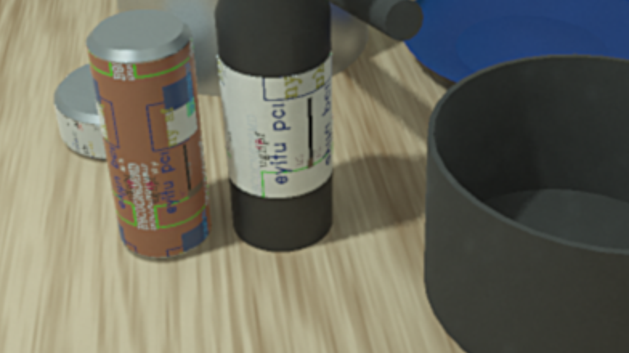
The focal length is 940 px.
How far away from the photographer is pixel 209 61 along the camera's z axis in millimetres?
658

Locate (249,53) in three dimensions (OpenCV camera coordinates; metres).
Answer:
(-0.032, -0.061, 0.462)

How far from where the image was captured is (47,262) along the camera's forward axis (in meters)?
0.534

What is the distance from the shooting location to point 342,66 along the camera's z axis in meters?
0.699

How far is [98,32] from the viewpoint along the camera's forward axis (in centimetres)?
47.0

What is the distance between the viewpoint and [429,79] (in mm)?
689

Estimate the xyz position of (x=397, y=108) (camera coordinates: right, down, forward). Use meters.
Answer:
(0.058, -0.048, 0.658)

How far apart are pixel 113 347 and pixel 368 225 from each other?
0.164 meters

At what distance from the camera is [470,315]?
0.455 m

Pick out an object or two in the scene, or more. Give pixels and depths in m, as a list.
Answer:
- can (151, 130): 0.478 m
- bottle (275, 52): 0.459 m
- plate (533, 23): 0.749 m

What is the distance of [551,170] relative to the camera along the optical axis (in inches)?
22.25

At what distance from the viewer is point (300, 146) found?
19.55 inches
